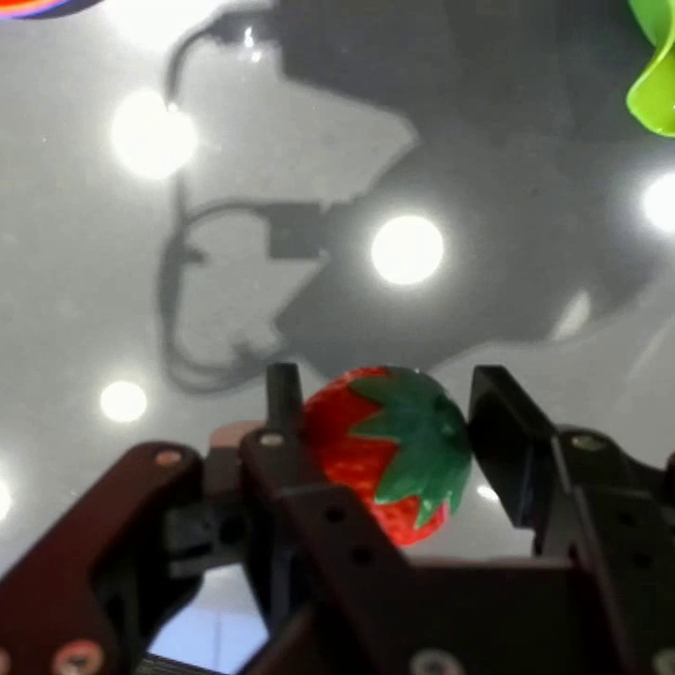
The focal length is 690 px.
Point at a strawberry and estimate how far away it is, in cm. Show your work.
Location: (384, 425)
Edge pixels: (332, 381), (459, 504)
Size in the image = √((459 − 332)² + (504 − 381)²) = 177 px
Actual size ≈ 4.0 cm
Depth = focal length × actual size ÷ size in the image = 690 × 4.0 ÷ 177 = 15.6 cm
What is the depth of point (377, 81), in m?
0.34
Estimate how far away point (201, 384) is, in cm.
42.2
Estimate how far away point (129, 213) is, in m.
0.37
